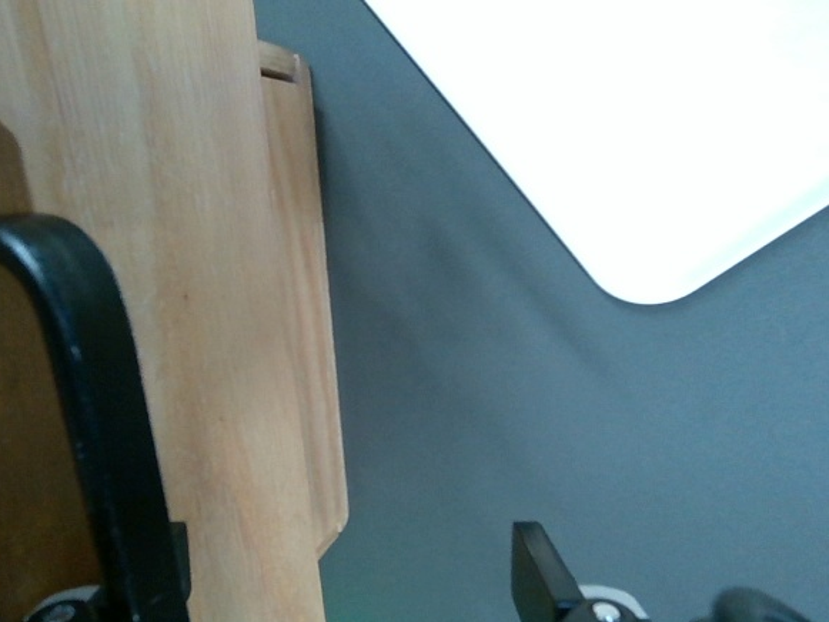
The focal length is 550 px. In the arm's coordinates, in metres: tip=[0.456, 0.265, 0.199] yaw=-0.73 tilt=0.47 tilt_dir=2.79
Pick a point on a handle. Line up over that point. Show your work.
Handle: pixel (96, 413)
Going straight down, the gripper lands at: (512, 334)
Offset right in the image: about -0.014 m
Offset up in the image: about 0.059 m, after correcting for the viewing angle (in raw pixels, the point is below the landing spot)
Image right, in the arm's axes = (cos(yaw), sin(yaw)) = (cos(-0.73), sin(-0.73)) = (0.745, -0.667)
Image up, in the arm's axes = (-sin(yaw), cos(yaw)) = (0.667, 0.745)
Move = offset right * image right + offset up * image up = -0.014 * (0.745, -0.667) + 0.059 * (0.667, 0.745) = (0.029, 0.053) m
Target = tip + move = (0.456, 0.265) + (0.029, 0.053) = (0.485, 0.318) m
Length of the move = sqrt(0.029^2 + 0.053^2) = 0.060 m
Lined up already (within 0.02 m)? 0.060 >= 0.02, so no
